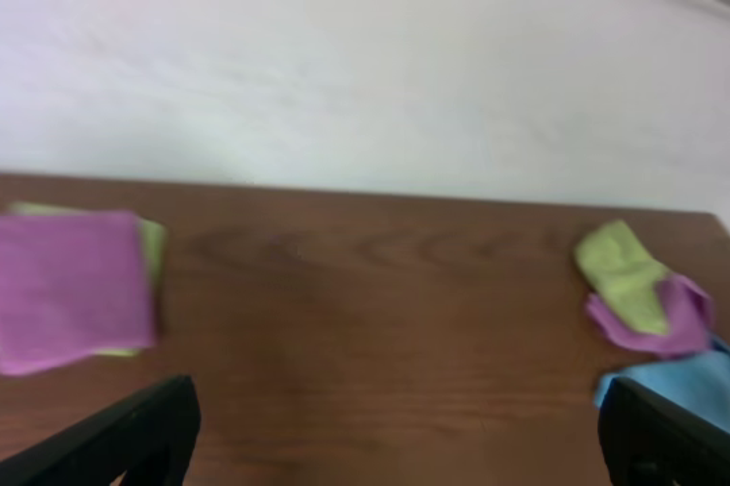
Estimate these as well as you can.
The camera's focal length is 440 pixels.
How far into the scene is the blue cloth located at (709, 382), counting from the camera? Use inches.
It's 25 in away.
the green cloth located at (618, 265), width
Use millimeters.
Approximately 166 mm.
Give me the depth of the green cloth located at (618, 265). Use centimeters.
The green cloth located at (618, 265) sits about 70 cm away.
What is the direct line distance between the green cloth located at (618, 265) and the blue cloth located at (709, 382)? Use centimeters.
Roughly 21 cm.
